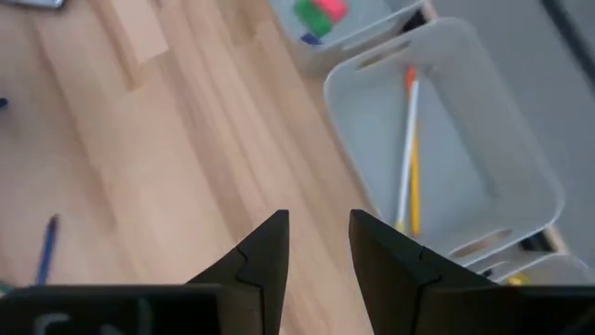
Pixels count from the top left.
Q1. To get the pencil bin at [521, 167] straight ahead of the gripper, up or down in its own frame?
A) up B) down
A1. B)

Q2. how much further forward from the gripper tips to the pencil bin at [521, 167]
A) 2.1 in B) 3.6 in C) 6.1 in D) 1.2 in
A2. C)

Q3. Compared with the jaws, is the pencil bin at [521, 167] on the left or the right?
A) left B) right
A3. B)

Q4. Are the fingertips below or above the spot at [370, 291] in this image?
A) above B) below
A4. A)

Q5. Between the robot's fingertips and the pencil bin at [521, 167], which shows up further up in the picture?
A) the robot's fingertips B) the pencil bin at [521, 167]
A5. B)

